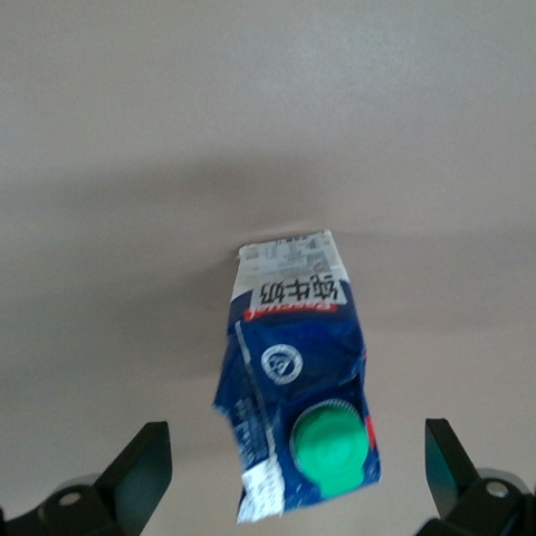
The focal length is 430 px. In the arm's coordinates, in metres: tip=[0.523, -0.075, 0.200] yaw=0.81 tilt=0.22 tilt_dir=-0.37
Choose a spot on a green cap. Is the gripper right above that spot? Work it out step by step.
Green cap: pixel (329, 438)
Spot straight below the gripper: (296, 403)
Error right in the image ≈ 0.013 m
Error up in the image ≈ -0.015 m
Image right, in the arm's axes = (cos(yaw), sin(yaw)) = (cos(0.81), sin(0.81)) = (0.689, 0.724)
Image up, in the arm's axes = (-sin(yaw), cos(yaw)) = (-0.724, 0.689)
Move = error right × image right + error up × image up = 0.013 × (0.689, 0.724) + (-0.015) × (-0.724, 0.689) = (0.020, -0.001) m
New position = tip + move = (0.523, -0.075) + (0.020, -0.001) = (0.543, -0.076) m
Distance to move = √(0.020² + (-0.001)²) = 0.02002 m
Lined up (within 0.02 m)? 0.02002 ≥ 0.02, so no
